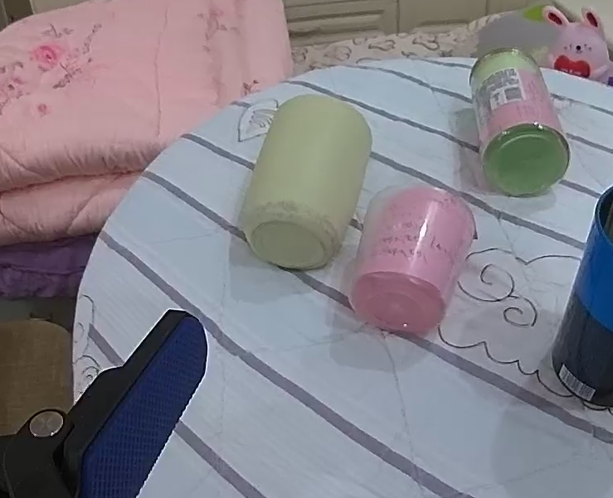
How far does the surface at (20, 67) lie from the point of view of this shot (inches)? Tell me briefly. The camera is 40.4 inches from the surface at (20, 67).
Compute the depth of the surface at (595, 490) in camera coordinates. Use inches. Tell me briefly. The depth is 7.9 inches.
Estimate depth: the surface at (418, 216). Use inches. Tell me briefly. The depth is 11.0 inches.
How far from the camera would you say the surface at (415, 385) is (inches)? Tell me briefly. It's roughly 10.5 inches from the lens.
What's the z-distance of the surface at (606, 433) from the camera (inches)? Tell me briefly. The depth is 8.7 inches.
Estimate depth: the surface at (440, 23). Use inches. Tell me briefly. It's roughly 78.0 inches from the lens.
